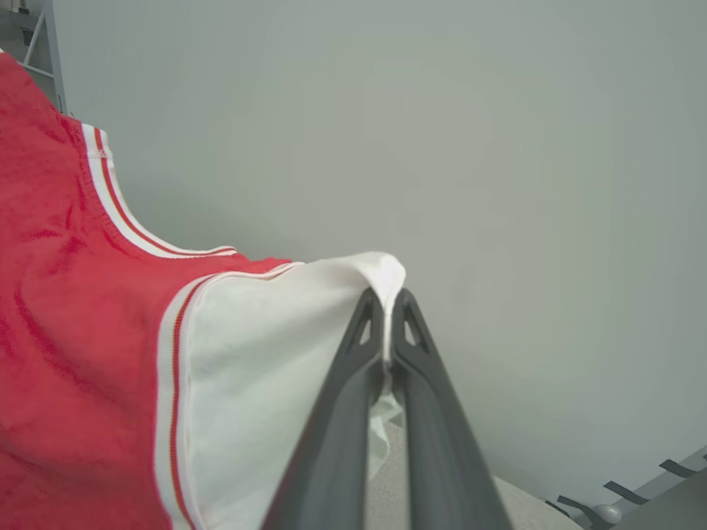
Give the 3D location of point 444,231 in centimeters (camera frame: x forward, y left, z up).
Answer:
(45.8, -11.7, 4.3)

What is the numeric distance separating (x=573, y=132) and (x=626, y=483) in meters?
0.531

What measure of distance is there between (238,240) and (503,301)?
43.7cm

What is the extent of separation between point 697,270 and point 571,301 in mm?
125

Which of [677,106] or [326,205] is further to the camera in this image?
[326,205]

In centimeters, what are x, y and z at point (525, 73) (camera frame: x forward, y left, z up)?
(34.1, -16.9, 18.9)

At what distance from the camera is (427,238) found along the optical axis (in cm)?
47.4

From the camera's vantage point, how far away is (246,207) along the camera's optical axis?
0.596 meters

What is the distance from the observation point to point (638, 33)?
288mm

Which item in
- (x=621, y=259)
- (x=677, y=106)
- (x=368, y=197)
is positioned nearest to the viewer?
(x=677, y=106)

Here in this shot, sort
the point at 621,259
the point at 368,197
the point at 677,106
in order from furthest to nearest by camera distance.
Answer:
the point at 368,197 → the point at 621,259 → the point at 677,106

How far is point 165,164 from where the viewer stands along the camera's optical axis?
635 mm

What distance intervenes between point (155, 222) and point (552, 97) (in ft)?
2.279

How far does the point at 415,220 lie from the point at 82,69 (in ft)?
2.071

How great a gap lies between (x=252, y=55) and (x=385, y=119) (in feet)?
0.653

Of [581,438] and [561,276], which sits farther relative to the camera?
[581,438]

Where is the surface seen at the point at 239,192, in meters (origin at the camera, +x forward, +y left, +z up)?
(0.587, 0.182, 0.116)

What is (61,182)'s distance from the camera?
0.854 feet

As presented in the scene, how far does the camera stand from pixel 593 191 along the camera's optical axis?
35.8 centimetres

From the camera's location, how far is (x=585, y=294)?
411 mm

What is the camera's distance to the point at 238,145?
0.545m

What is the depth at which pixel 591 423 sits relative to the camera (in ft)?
1.615

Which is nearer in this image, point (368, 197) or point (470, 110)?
point (470, 110)
